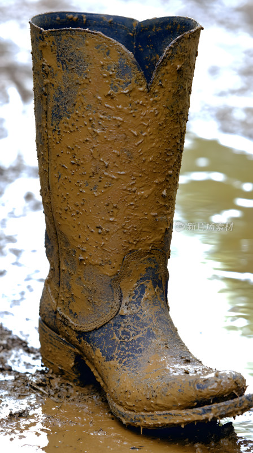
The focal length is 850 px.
Query: depth of the boot shaft
A rough figure will do. Tell me briefly.
Result: Along the camera's viewing axis, the boot shaft is 30 inches out.
Query: depth of the boot heel
A rough figure will do. Tell me briefly.
Result: Along the camera's viewing axis, the boot heel is 32 inches out.
Query: depth of the boot opening
A rough figure will do. Tell me briefly.
Result: Along the camera's viewing axis, the boot opening is 32 inches out.
Query: depth of the spot at x=189, y=378
A rough figure will do. Tell me briefly.
Result: Along the camera's viewing axis, the spot at x=189, y=378 is 27 inches out.
